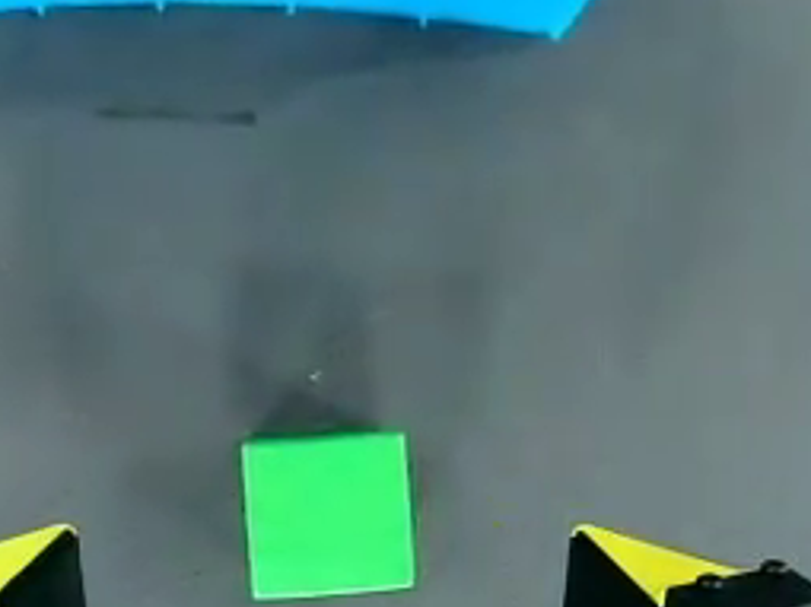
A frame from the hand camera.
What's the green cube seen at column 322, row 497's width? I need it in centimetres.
2.9 centimetres
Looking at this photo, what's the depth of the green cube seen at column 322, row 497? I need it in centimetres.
11.4 centimetres
